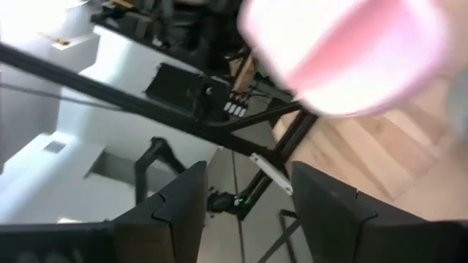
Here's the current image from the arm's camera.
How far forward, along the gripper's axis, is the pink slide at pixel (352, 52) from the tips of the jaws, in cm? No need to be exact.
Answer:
8
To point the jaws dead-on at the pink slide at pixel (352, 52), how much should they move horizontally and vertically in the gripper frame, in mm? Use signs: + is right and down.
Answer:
[73, -49]
